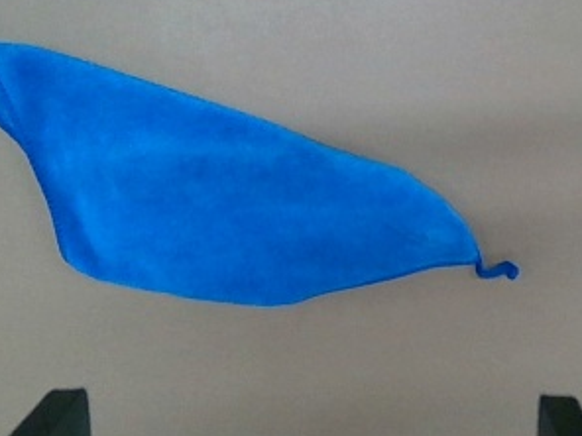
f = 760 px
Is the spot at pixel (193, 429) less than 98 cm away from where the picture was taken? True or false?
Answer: true
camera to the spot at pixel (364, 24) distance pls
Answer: 52.2 cm
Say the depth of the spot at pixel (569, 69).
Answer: 51.8 cm
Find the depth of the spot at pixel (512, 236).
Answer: 55.3 cm
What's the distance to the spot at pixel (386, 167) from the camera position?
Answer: 54.3 cm
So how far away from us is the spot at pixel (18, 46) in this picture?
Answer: 54.4 cm
